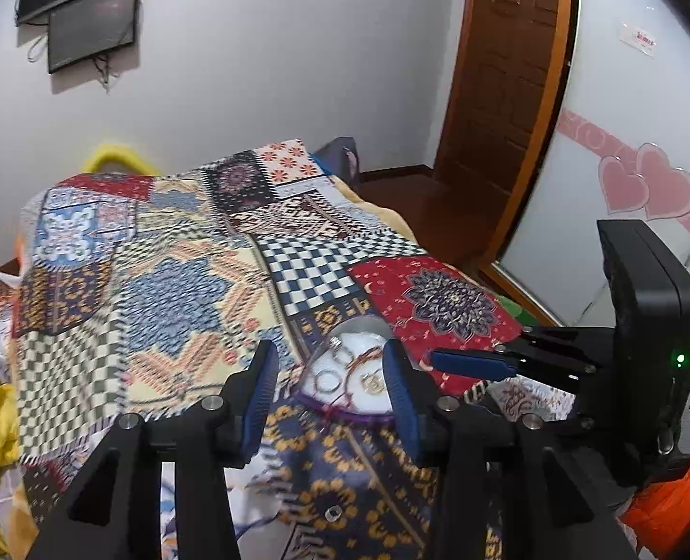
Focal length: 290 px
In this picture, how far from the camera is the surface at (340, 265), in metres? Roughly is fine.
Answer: Its depth is about 0.36 m.
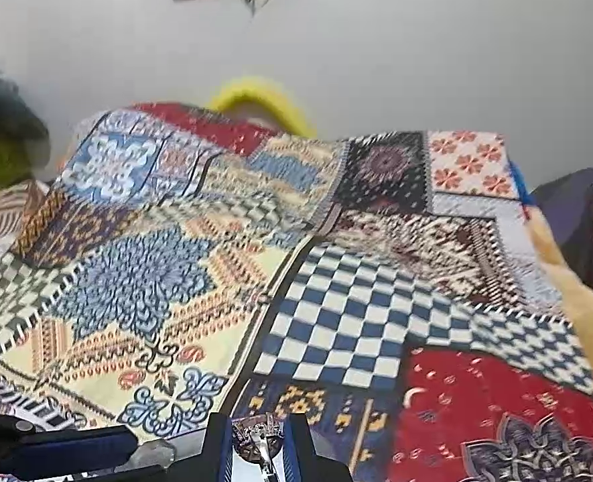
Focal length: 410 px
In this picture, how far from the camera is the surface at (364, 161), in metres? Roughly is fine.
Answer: Its depth is about 0.66 m.
